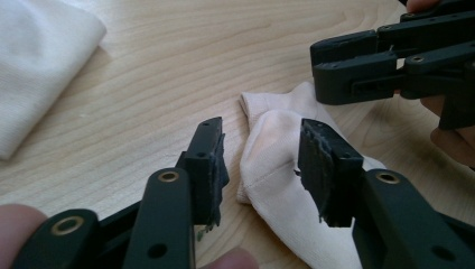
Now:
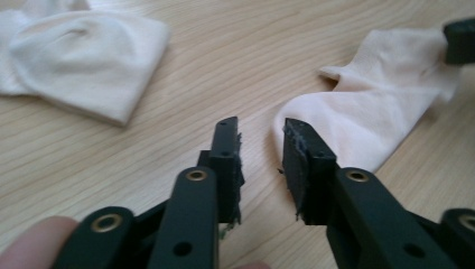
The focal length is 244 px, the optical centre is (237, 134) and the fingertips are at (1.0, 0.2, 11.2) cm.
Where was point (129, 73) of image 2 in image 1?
[24, 82]
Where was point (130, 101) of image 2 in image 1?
[22, 123]
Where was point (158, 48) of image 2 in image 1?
[81, 49]
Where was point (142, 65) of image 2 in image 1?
[50, 72]
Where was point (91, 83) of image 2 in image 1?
out of view
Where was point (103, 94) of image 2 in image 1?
out of view
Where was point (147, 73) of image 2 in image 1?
[57, 83]
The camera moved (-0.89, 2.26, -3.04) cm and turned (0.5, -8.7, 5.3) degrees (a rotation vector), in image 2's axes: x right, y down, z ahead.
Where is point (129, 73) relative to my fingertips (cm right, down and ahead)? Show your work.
Match in image 1: (24, 82)
Lens distortion: small
With the camera's turn undone = (24, 82) rotated by (-0.5, 8.7, -5.3) degrees = (79, 106)
Disparity in x = 79 - 129 = -50 px
Pixels from centre = 79 - 237 = -158 px
Depth = (focal length * move right - pixels from centre * move ahead) / disparity = (244 * (-0.89) - (-158) * (-3.04)) / (-50) = (-217.16 - 480.32) / (-50) = -697.48 / (-50) = 13.9 cm
Right of the camera = (x - centre x) * depth / focal length = (129 - 237) * 13.9 / 244 = -6.2 cm
Down from the camera = (y - centre y) * depth / focal length = (73 - 134) * 13.9 / 244 = -3.5 cm
From the fingertips = (right, down, depth) - fingertips = (-6.2, -3.5, 13.9) - (1.0, 0.2, 11.2) = (-7.2, -3.7, 2.7) cm
Between the fingers? no
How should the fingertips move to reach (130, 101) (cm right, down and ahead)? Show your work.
Match in image 1: (22, 123)
Lens distortion: small
With the camera's turn undone = (22, 123) rotated by (-0.5, 8.7, -5.3) degrees = (80, 142)
Disparity in x = 80 - 130 = -50 px
Pixels from centre = 80 - 237 = -157 px
Depth = (focal length * move right - pixels from centre * move ahead) / disparity = (244 * (-0.89) - (-157) * (-3.04)) / (-50) = (-217.16 - 477.28) / (-50) = -694.44 / (-50) = 13.9 cm
Right of the camera = (x - centre x) * depth / focal length = (130 - 237) * 13.9 / 244 = -6.1 cm
Down from the camera = (y - centre y) * depth / focal length = (101 - 134) * 13.9 / 244 = -1.9 cm
From the fingertips = (right, down, depth) - fingertips = (-6.1, -1.9, 13.9) - (1.0, 0.2, 11.2) = (-7.1, -2.1, 2.7) cm
Between the fingers? no
